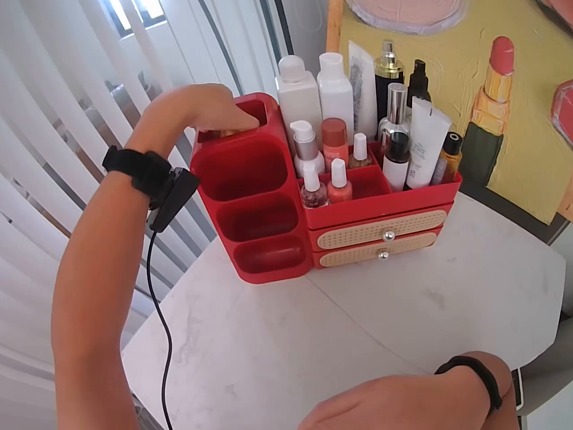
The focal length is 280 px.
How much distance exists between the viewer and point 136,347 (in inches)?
16.48

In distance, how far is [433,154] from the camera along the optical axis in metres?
0.285

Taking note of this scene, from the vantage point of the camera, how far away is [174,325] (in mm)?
435

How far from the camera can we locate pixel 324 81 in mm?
311

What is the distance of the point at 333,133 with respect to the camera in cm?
32.2

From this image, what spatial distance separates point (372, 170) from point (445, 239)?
230 mm

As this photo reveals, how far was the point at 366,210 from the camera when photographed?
13.32 inches

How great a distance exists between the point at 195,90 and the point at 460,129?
0.710 metres

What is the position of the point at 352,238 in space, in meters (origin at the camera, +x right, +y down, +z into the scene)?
(0.091, 0.031, 0.372)

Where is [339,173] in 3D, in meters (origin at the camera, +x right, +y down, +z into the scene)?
(0.062, -0.048, 0.315)

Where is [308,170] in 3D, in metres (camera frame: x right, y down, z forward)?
(0.025, -0.051, 0.311)

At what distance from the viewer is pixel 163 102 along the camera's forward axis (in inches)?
8.17

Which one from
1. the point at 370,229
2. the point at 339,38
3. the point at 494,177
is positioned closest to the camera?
the point at 370,229

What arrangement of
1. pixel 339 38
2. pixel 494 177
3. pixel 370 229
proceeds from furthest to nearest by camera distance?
pixel 339 38
pixel 494 177
pixel 370 229

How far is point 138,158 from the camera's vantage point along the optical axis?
0.205m

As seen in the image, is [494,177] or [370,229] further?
[494,177]

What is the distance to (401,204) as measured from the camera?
1.097 feet

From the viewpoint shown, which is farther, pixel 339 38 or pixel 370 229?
pixel 339 38

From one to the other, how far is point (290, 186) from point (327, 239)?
87 mm

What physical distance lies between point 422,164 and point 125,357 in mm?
585

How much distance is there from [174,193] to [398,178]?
0.264 meters

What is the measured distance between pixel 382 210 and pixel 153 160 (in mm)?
271
